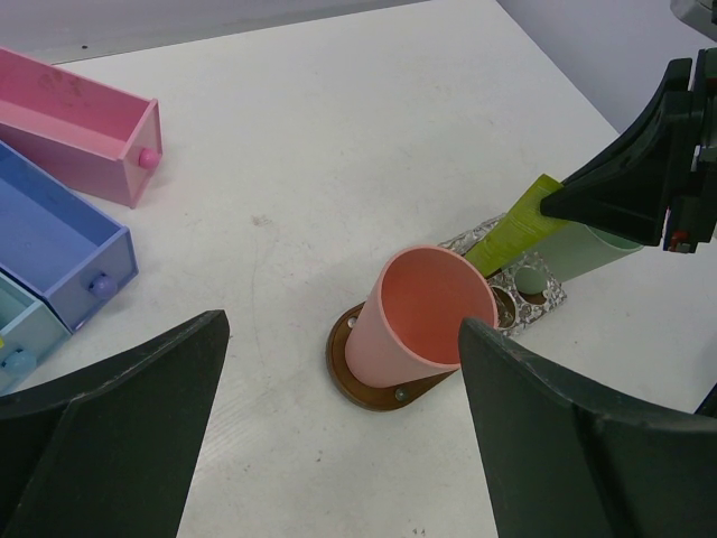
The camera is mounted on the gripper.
Input: What's the distance to the spot at pixel x=226, y=360 from the camera position?
A. 2.4 inches
B. 15.2 inches
C. 8.2 inches
D. 4.4 inches
Output: B. 15.2 inches
Input: between the spot at pixel x=134, y=223 and the spot at pixel x=624, y=316 which is further from camera
A. the spot at pixel x=134, y=223
B. the spot at pixel x=624, y=316
Output: B. the spot at pixel x=624, y=316
Input: Find the distance between the spot at pixel x=495, y=201 and the camera.
A. 32.5 inches
B. 15.4 inches
C. 22.4 inches
Output: C. 22.4 inches
